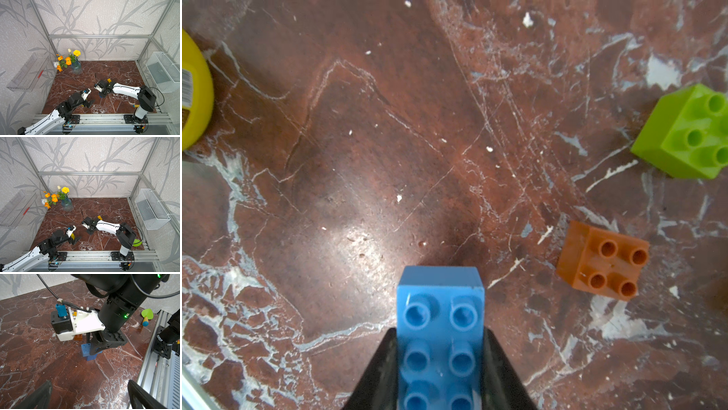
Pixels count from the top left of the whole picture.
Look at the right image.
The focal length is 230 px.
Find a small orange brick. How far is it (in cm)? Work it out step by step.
Location: (602, 261)
Edges: (594, 293), (610, 231)
Size in the image = √((610 - 594)² + (293 - 231)²) = 64 px
Actual size ≈ 3.0 cm
Distance = focal length × actual size / size in the image = 230 × 3.0 / 64 = 10.8 cm
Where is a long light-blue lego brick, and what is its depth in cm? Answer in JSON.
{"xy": [440, 330], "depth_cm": 8.2}
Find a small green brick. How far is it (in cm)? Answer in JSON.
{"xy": [693, 133], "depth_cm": 10.9}
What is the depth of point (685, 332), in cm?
14.3
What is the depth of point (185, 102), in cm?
11.1
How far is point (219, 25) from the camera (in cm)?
12.6
